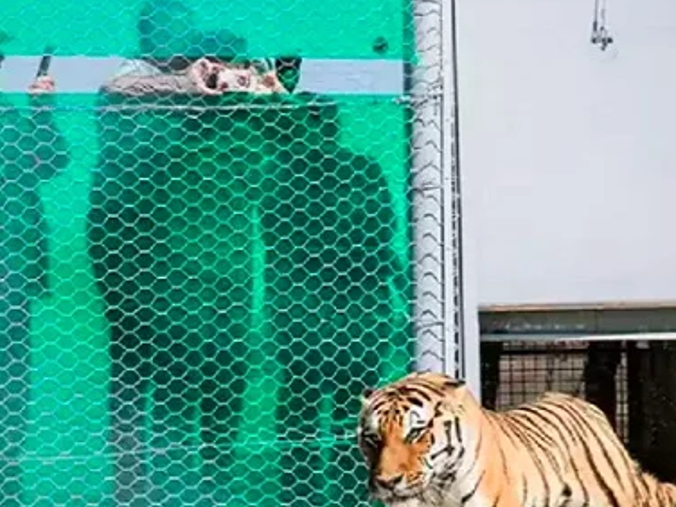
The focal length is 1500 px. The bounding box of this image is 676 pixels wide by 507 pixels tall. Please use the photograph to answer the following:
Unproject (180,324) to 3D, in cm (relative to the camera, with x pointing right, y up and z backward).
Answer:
(-58, -26, -546)

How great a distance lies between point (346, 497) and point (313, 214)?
107 centimetres

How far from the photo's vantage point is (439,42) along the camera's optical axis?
18.6ft

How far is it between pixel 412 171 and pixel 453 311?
21.6 inches

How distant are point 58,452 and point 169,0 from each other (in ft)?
5.55

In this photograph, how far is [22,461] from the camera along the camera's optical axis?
17.1ft

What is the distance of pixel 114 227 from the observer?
5.40m

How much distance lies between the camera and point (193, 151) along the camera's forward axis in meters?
5.51

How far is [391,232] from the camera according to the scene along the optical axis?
5.67 m

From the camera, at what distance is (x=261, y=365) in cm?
554

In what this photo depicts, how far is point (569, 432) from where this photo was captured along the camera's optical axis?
5631mm

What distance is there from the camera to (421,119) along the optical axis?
5639 mm

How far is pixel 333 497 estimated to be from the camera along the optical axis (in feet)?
18.4

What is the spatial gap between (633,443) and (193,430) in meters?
2.36

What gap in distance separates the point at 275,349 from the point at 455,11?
1439 mm

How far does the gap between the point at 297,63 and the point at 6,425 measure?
67.8 inches

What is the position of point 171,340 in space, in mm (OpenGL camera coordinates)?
(-609, -319, -5448)

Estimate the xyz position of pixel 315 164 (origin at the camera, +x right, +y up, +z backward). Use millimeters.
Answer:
(-85, 333, -5614)
